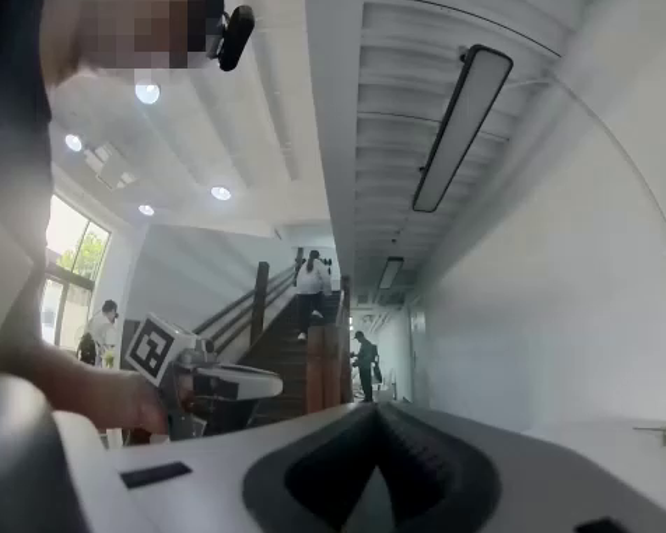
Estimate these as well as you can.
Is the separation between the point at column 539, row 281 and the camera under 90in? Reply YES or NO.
YES.
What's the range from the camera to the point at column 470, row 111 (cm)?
82.3
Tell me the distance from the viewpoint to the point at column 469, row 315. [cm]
177.5
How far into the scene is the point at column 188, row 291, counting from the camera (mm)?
2076
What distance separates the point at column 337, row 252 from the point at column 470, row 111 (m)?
2.188
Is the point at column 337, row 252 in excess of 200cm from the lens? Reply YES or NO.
YES.
